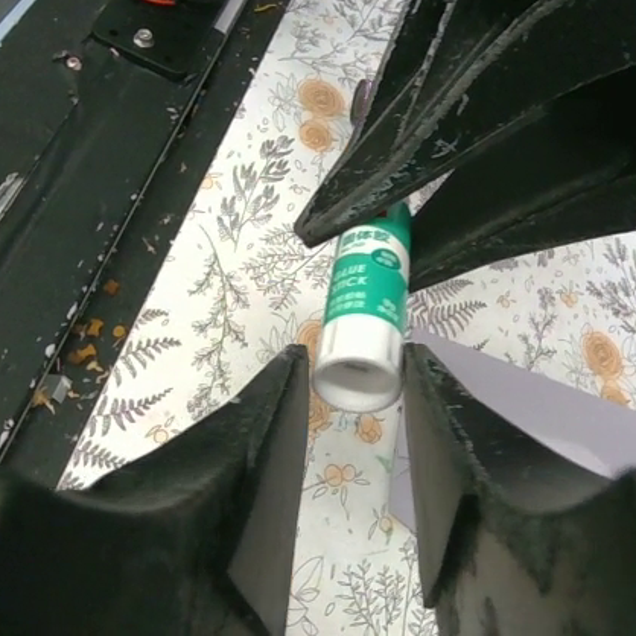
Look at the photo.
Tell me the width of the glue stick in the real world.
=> 1.7 cm
